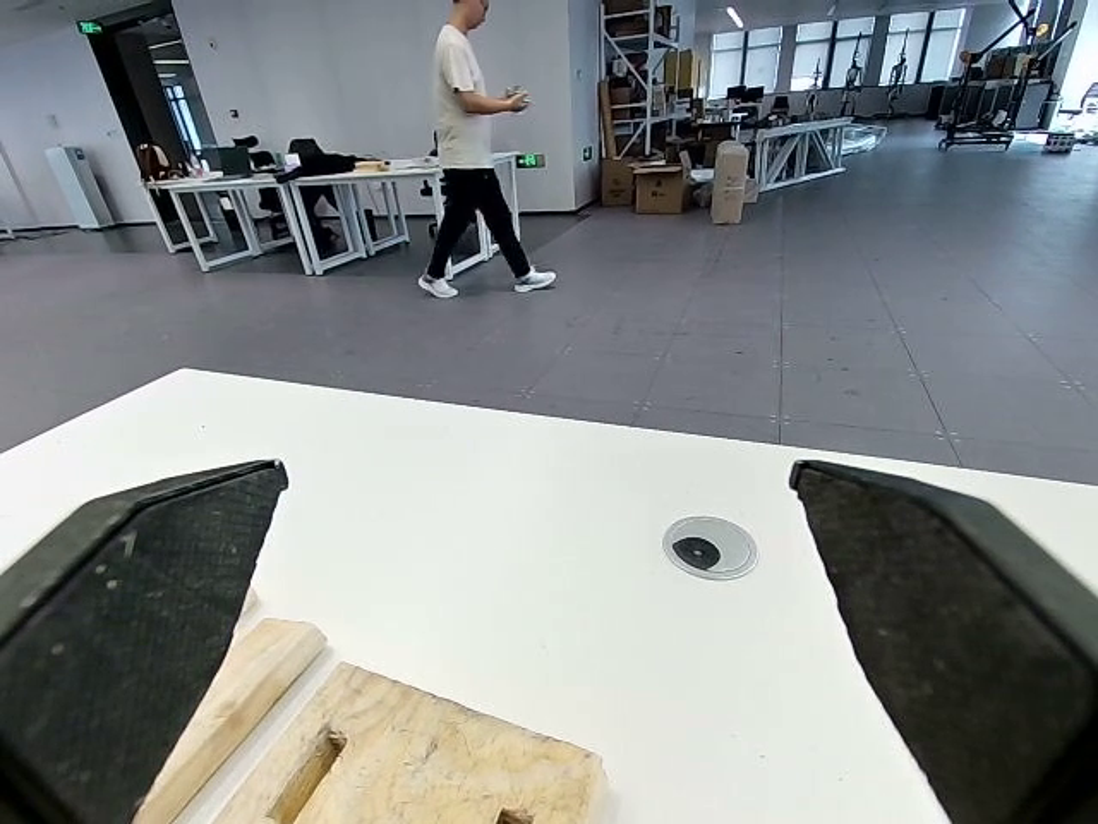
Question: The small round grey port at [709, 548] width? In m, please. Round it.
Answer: I'd put it at 0.06 m.

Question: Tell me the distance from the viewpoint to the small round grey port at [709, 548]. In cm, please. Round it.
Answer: About 34 cm from the camera.

